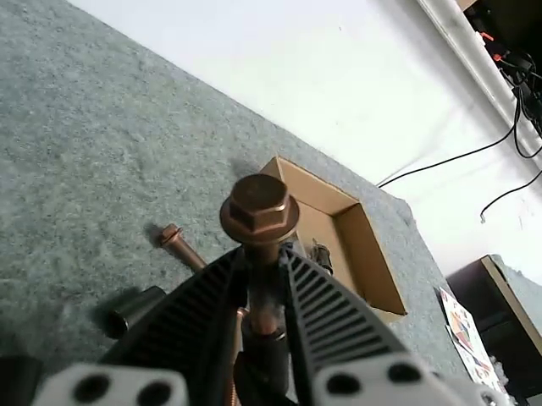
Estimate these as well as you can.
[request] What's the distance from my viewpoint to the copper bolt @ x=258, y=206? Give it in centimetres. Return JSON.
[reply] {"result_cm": 10.0}
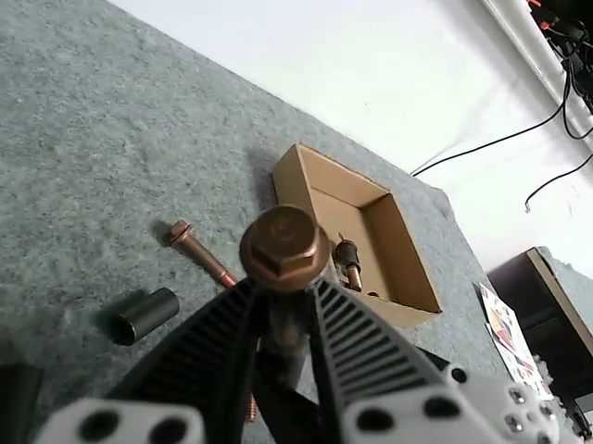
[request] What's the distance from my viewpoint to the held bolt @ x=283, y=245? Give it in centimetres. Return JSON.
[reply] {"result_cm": 10.4}
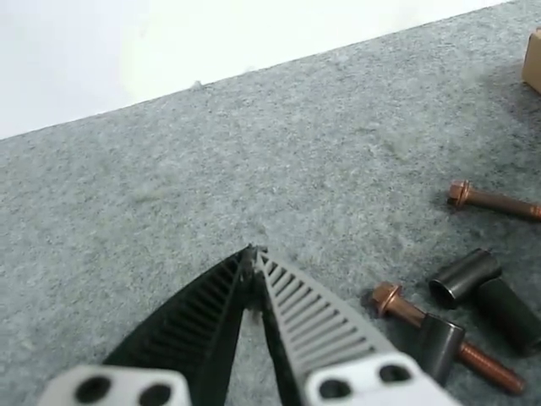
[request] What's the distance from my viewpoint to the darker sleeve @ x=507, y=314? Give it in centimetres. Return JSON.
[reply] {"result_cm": 17.8}
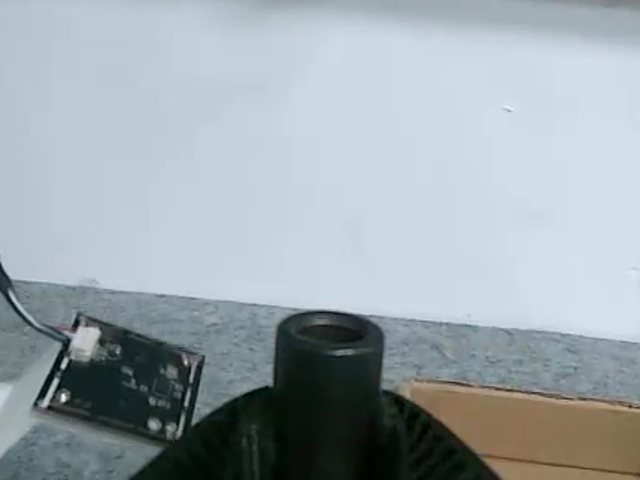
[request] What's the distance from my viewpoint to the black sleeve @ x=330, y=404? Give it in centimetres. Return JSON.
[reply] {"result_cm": 11.7}
